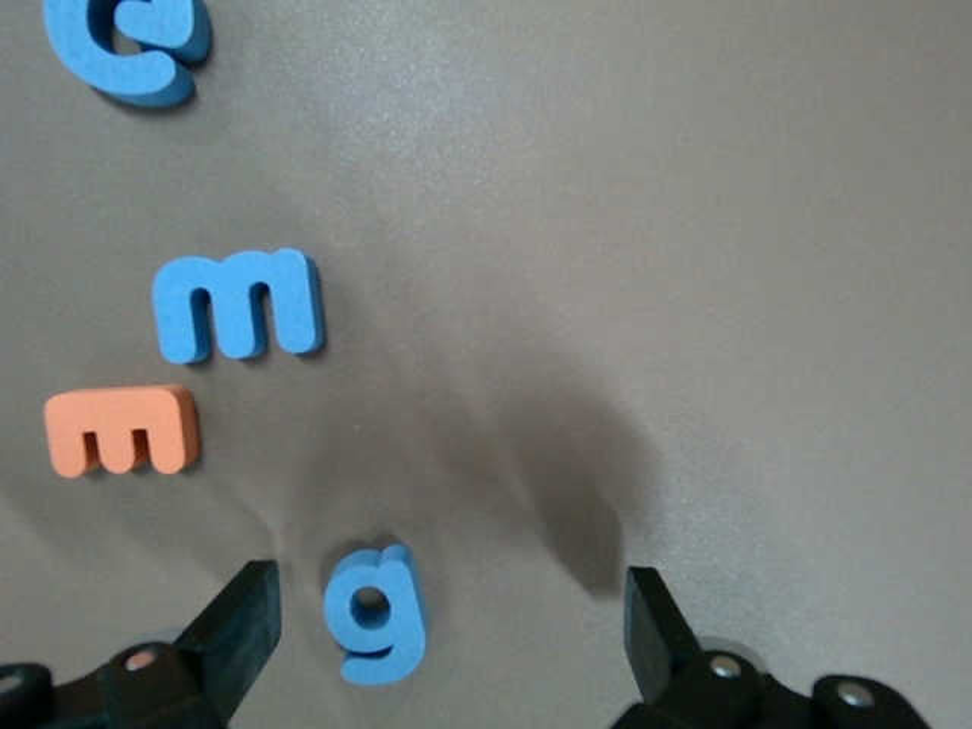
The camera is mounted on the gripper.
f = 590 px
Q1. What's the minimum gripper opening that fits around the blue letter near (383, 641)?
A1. about 2.3 centimeters

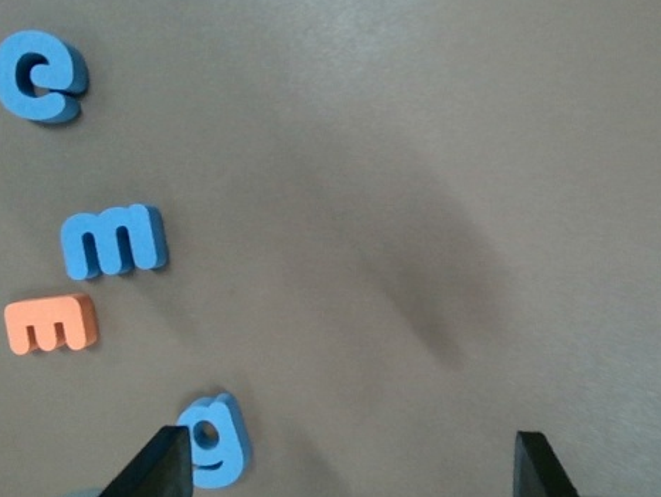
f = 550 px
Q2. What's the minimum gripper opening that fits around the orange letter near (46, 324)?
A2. about 1.9 centimeters

